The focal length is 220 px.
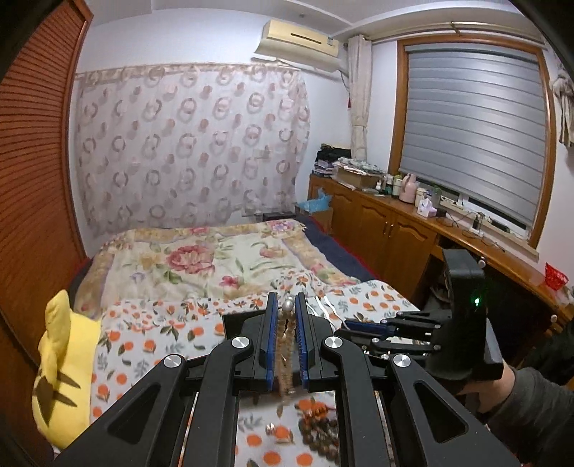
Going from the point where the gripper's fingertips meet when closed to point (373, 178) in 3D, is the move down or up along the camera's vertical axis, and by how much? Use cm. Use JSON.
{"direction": "up", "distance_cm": 62.0}

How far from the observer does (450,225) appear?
1.26 m

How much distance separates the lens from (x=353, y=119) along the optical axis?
1962 millimetres

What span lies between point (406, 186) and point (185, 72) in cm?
215.1

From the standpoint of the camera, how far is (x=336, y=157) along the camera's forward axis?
2079 mm

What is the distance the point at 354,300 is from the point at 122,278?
0.94 m

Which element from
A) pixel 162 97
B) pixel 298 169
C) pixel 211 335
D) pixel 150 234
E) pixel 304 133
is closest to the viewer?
pixel 211 335

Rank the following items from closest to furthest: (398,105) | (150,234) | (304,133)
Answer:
(150,234) → (398,105) → (304,133)

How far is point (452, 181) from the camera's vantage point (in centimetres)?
138.5

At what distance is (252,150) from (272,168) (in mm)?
277

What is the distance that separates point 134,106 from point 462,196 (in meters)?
2.86

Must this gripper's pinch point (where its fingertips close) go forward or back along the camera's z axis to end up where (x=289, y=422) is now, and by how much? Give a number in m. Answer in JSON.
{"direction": "forward", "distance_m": 0.099}

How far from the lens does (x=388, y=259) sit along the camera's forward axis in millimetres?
1577

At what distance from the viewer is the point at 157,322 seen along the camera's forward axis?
0.57m

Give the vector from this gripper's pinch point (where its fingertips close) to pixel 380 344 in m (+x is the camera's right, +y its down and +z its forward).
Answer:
(0.089, 0.060, 0.051)

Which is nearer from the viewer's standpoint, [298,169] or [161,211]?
[161,211]

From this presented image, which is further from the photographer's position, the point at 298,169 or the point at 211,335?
the point at 298,169

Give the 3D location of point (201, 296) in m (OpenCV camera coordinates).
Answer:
(-0.340, 0.207, 0.816)

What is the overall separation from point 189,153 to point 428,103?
2216 mm

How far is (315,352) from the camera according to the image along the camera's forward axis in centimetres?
8.0

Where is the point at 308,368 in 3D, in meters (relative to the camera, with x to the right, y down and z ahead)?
(0.008, 0.046, 0.073)

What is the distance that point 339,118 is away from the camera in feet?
7.17

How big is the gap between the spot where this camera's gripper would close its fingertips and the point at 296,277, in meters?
0.75

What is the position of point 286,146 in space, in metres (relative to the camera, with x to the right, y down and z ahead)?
(-0.006, -0.985, 2.075)

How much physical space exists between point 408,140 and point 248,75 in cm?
162.7

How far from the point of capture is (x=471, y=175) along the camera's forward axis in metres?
1.22

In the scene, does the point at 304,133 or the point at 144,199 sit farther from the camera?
the point at 304,133
